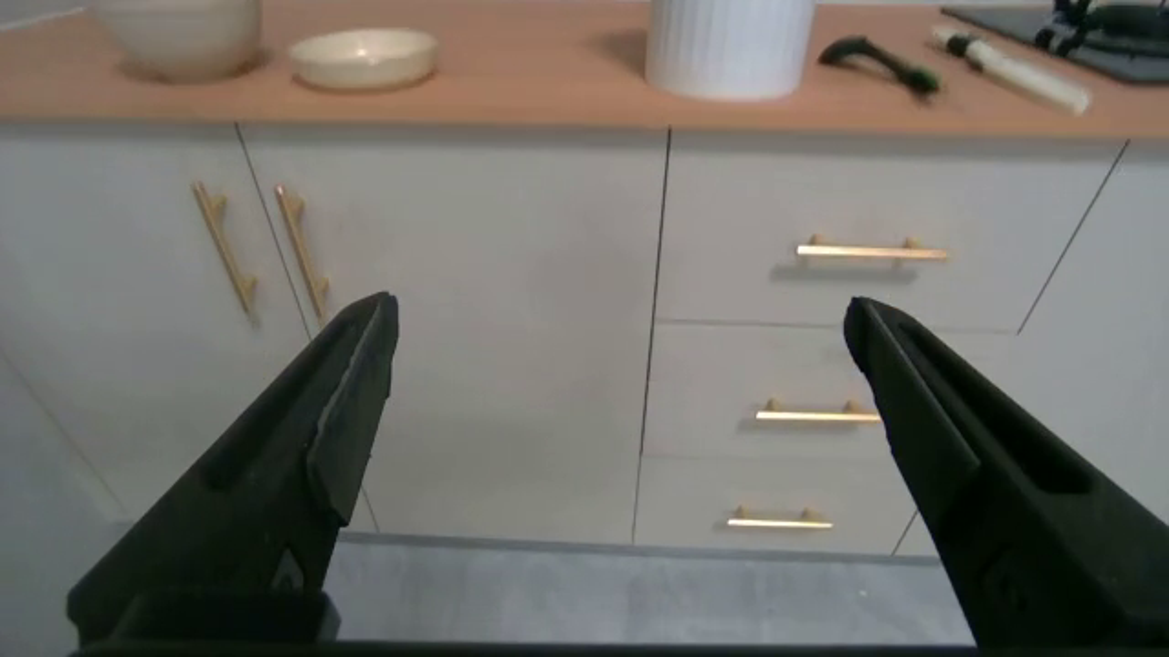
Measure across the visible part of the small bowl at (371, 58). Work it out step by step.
Real span ≈ 11.3 cm
Edge pixels: (295, 63), (435, 55)
Span in the image = √((435 − 295)² + (63 − 55)²) = 140 px
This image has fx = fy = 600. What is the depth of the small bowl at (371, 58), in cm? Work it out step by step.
Depth = focal length × real span ÷ span in the image = 600 × 11.3 ÷ 140 = 48.4 cm
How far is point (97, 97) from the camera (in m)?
0.501
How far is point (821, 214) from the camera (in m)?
0.530
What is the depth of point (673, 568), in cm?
91.9
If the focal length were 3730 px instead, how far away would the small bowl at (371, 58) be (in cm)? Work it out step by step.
Depth = focal length × real span ÷ span in the image = 3730 × 11.3 ÷ 140 = 301.1 cm
